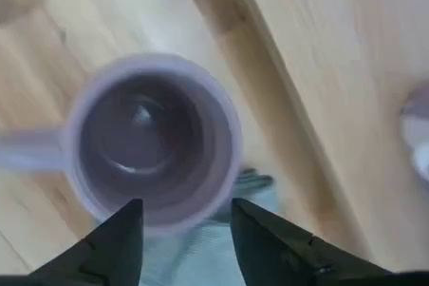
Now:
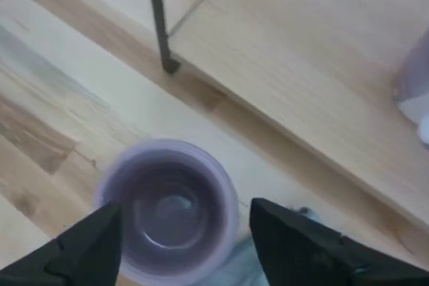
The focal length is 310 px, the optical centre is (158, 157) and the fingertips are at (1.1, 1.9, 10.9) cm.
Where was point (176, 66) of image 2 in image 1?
out of view
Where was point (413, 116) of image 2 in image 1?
[411, 138]
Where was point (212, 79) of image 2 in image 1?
out of view
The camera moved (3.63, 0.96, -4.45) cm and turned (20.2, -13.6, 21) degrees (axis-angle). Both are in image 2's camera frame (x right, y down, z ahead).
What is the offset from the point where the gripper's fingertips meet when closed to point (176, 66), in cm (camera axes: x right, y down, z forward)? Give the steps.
In image 1: out of view, so can't triangulate
Estimated depth: about 29.7 cm
Right of the camera = (x - centre x) * depth / focal length = (176 - 158) * 29.7 / 310 = 1.7 cm
Down from the camera = (y - centre y) * depth / focal length = (66 - 157) * 29.7 / 310 = -8.7 cm
From the fingertips = (right, down, depth) - fingertips = (1.7, -8.7, 29.7) - (1.1, 1.9, 10.9) = (0.6, -10.6, 18.8) cm
Between the fingers? no
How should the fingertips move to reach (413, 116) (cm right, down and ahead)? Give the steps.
In image 1: (411, 138)
Lens distortion: small
Corrected for the turn = (411, 138) rotated by (-20.2, 13.6, -21) degrees = (548, 127)
Shift in x = 548 - 413 = 135 px
Pixels from centre = 548 - 158 = 390 px
Depth = (focal length * move right - pixels from centre * move ahead) / shift = (310 * 3.63 - 390 * (-4.45)) / 135 = (1125.3 - (-1735.5)) / 135 = 2860.8 / 135 = 21.2 cm
Right of the camera: about 17.7 cm
Down from the camera: about -2.8 cm
From the fingertips = (right, down, depth) - fingertips = (17.7, -2.8, 21.2) - (1.1, 1.9, 10.9) = (16.6, -4.7, 10.3) cm
Between the fingers? no
